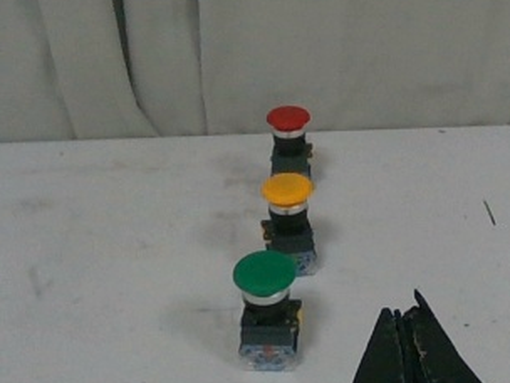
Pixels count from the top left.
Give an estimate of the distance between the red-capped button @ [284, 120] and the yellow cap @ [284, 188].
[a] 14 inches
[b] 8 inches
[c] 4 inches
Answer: [c]
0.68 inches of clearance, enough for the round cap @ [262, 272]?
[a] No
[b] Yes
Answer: [a]
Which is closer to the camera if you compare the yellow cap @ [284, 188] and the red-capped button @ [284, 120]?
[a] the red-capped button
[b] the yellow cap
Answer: [b]
